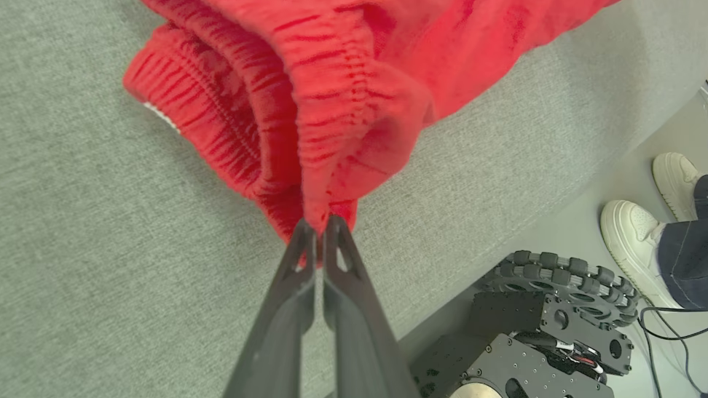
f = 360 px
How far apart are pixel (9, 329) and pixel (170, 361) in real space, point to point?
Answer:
Best guess: 4.9 cm.
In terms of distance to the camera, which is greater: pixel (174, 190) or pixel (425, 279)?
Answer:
Pixel (425, 279), by depth.
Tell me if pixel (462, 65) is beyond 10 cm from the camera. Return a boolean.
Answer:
True
